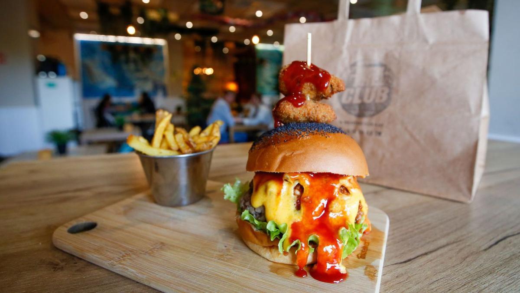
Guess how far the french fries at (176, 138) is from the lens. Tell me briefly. 14.8 inches.
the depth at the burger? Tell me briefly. About 11.4 inches from the camera.
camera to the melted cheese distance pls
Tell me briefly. 11.5 inches.
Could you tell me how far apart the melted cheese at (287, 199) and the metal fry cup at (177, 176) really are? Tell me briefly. I'd say 5.5 inches.
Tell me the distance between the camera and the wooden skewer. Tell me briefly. Depth: 12.8 inches.
